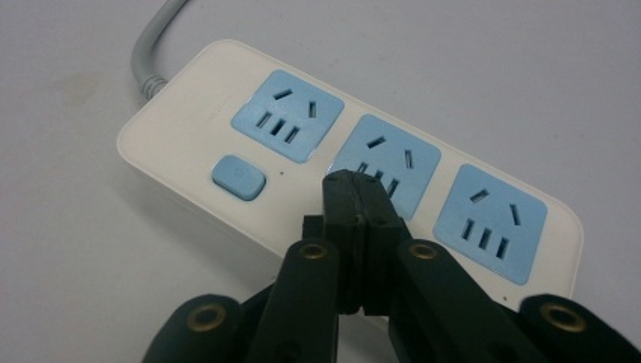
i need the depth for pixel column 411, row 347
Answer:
roughly 6.5 centimeters
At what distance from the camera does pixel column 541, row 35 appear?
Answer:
roughly 20.4 centimeters
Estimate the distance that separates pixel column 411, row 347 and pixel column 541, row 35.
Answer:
roughly 22.2 centimeters
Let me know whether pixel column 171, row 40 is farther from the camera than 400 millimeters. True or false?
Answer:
false
